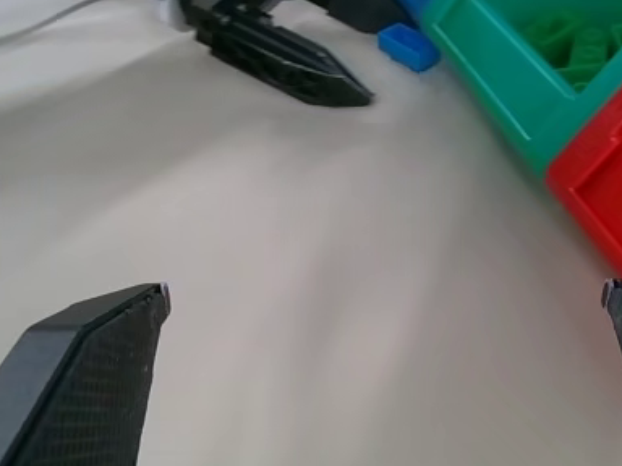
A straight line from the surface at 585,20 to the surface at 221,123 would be 19 cm long.
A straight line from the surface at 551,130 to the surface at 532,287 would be 6 cm long.
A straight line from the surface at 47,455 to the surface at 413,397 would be 16 cm long.
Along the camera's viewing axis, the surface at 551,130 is 23 cm out.
